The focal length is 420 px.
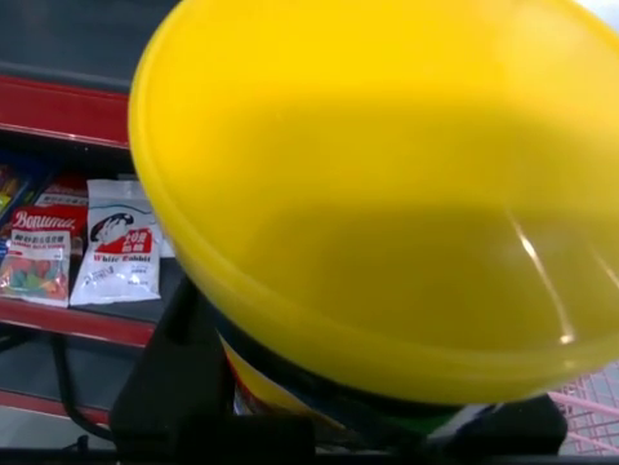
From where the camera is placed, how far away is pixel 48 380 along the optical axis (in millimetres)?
928

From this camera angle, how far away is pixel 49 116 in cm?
31.3

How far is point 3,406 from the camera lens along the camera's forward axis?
3.015 ft

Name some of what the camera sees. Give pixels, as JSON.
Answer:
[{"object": "yellow lid", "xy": [408, 193]}]

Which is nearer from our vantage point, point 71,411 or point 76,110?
point 76,110

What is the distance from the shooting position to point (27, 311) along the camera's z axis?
625 mm

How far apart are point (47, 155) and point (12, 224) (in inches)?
6.64

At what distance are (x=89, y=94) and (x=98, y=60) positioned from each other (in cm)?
3.9

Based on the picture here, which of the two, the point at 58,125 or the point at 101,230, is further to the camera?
the point at 101,230

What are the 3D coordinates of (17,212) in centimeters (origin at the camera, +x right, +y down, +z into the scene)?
(-49.6, -3.4, 67.6)

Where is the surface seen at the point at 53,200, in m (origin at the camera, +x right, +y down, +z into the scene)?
(-0.446, -0.055, 0.698)

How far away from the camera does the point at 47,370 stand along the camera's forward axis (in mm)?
938

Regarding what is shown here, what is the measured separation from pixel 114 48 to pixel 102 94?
60mm

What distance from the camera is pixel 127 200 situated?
2.277 feet

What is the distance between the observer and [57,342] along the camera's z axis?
3.163 ft

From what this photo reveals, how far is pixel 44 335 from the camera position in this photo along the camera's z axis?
3.195 ft

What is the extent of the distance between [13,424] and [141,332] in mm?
613
